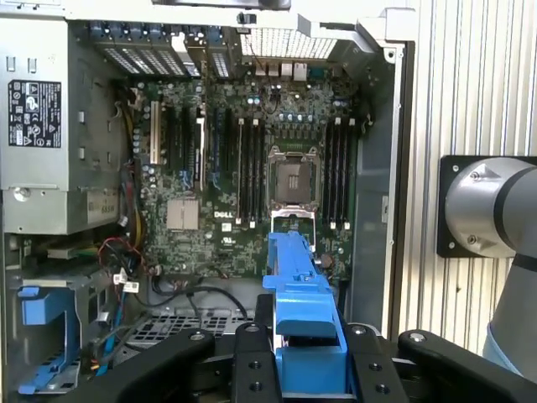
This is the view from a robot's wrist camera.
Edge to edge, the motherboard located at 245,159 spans 31.0 centimetres.
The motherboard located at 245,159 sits 48.2 centimetres from the camera.
